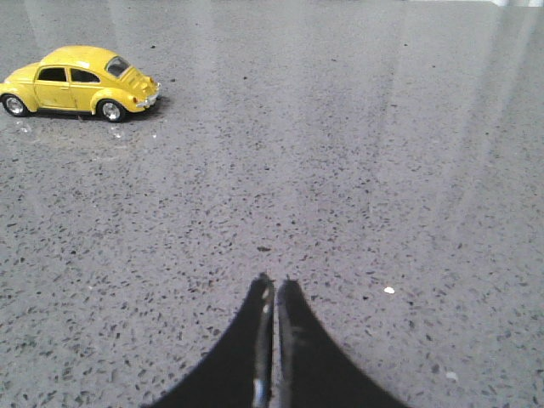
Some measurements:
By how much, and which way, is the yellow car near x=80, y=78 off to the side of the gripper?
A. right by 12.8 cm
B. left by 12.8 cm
B

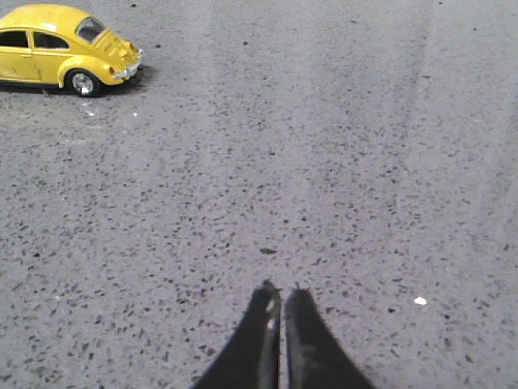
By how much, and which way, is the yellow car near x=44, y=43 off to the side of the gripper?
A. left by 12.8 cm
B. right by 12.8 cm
A

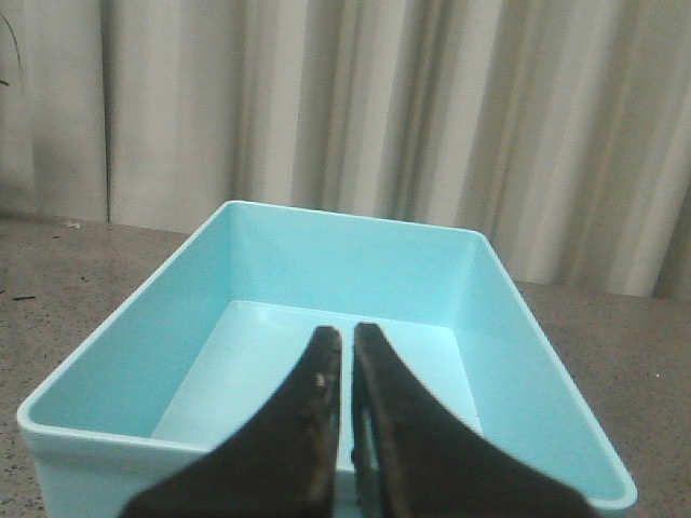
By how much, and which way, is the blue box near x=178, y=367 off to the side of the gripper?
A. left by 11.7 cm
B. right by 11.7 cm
A

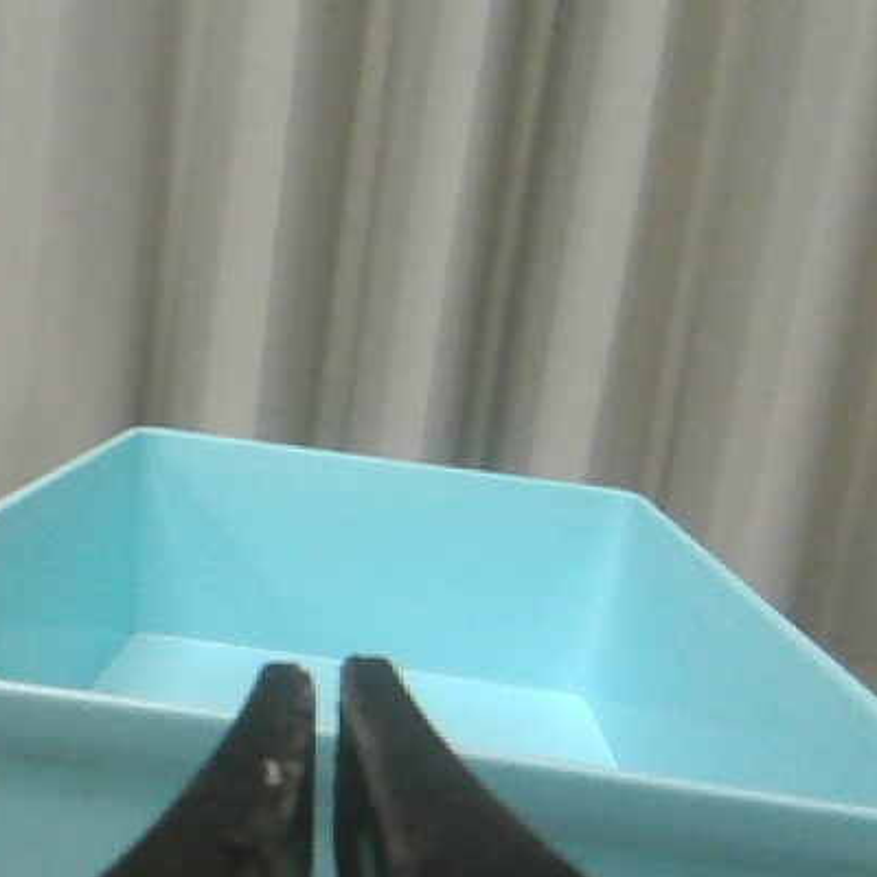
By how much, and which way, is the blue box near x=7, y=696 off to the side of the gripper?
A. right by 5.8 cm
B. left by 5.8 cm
B

